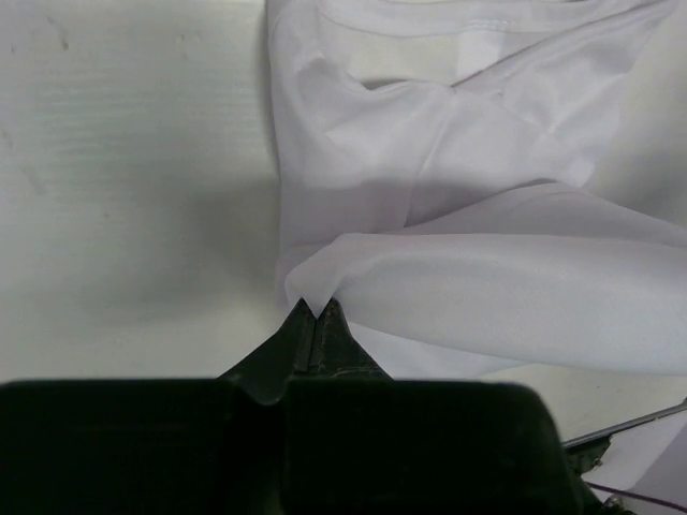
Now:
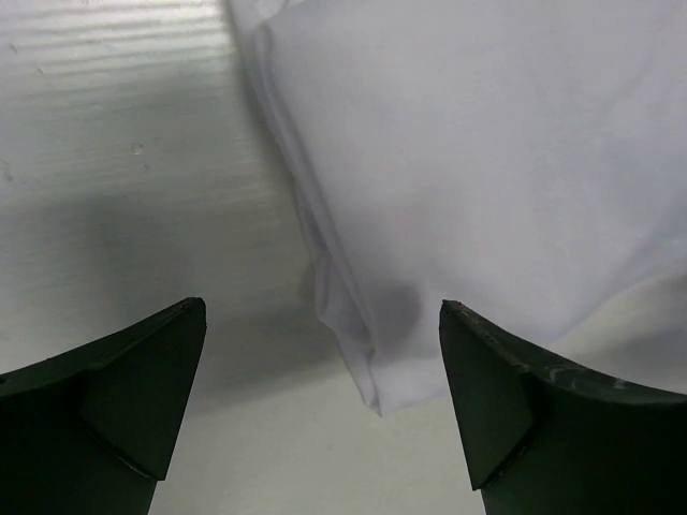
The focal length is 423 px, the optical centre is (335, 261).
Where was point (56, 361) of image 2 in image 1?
on the gripper
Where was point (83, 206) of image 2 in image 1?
[129, 83]
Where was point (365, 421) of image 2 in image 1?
hidden
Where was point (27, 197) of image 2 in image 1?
[83, 66]
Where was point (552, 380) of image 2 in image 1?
on the gripper
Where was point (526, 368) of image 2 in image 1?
on the gripper
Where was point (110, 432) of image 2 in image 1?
on the gripper
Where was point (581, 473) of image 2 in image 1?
on the gripper
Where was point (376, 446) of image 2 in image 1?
hidden
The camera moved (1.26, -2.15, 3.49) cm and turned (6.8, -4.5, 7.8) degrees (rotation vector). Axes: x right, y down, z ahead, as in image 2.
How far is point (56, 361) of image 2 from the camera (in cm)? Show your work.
Match in image 1: it moves with the camera, so can't triangulate
Depth by eye ≈ 9.0 cm
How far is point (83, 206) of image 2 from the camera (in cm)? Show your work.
Match in image 1: (129, 83)
Lens distortion: small
Corrected for the turn = (129, 83) rotated by (-6.8, 4.5, -7.8) degrees = (158, 169)
Parallax in x = 158 − 83 = 75 px
Pixels from centre = 158 − 335 = -177 px
Depth = (focal length × move right − pixels from centre × move ahead) ÷ parallax = (423 × 1.26 − (-177) × 3.49) ÷ 75 = (532.98 − (-617.73)) ÷ 75 = 1150.71 ÷ 75 = 15.3 cm
